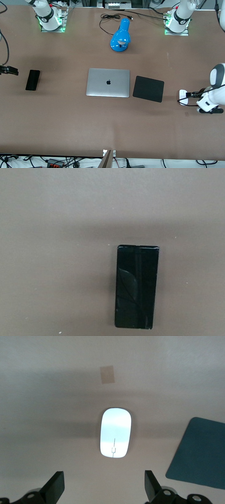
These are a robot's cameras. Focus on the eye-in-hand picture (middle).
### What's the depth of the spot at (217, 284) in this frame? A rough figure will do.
42 cm

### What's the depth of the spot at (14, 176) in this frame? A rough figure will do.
39 cm

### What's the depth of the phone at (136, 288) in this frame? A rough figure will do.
42 cm

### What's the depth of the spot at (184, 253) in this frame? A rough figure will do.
41 cm

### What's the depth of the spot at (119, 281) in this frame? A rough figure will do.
42 cm

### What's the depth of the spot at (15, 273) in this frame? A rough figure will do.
43 cm

